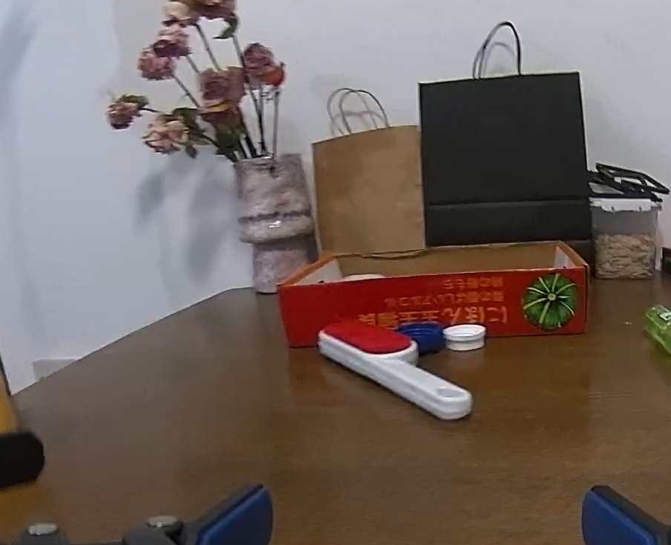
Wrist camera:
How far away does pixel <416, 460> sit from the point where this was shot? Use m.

0.320 metres

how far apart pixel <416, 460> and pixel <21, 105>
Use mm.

1461 millimetres

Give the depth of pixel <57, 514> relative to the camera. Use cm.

30.9 centimetres

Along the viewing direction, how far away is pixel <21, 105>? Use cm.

129.3 centimetres

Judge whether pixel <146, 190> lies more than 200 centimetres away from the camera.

No

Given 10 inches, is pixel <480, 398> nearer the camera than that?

No

